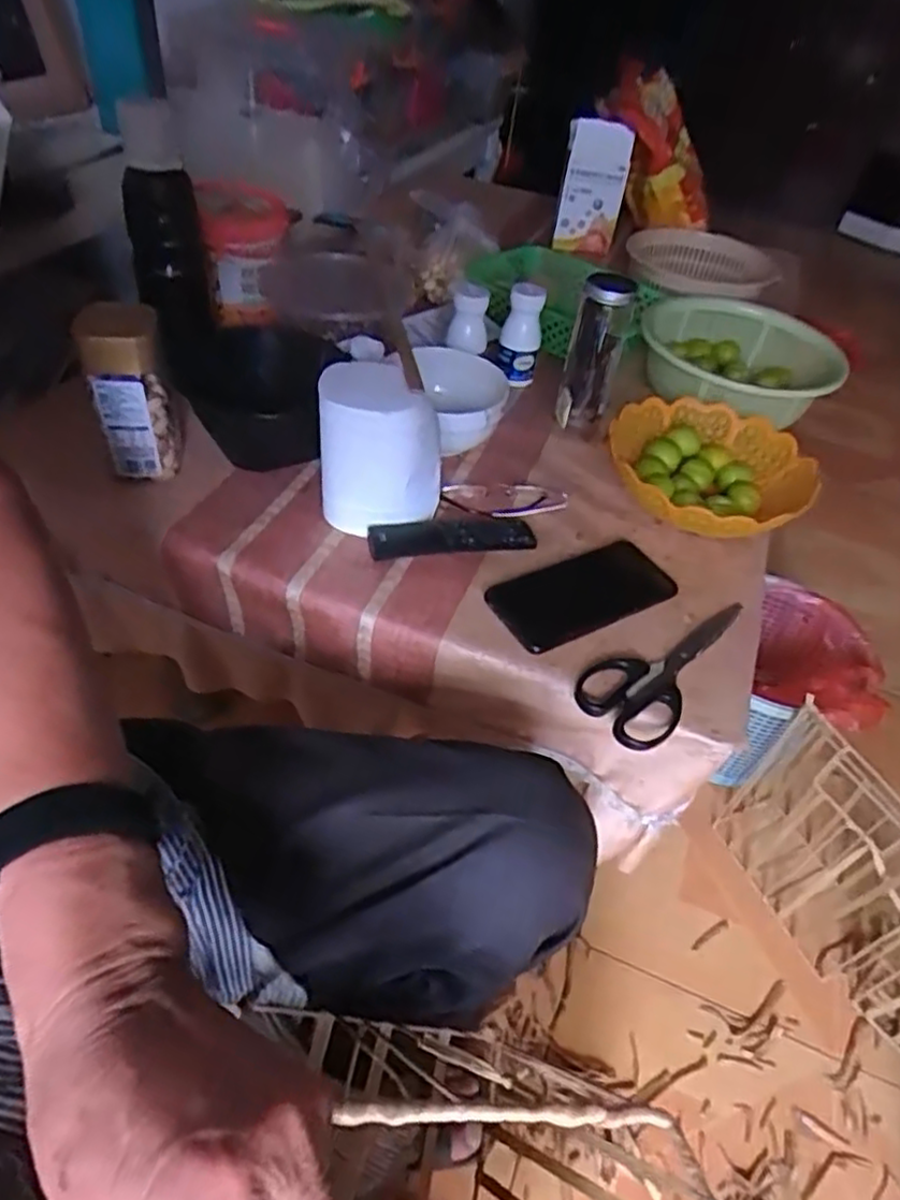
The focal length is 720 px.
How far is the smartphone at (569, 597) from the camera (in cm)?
61.2
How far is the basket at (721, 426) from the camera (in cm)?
71.3
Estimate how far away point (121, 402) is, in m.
0.593
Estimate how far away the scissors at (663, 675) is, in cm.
57.4
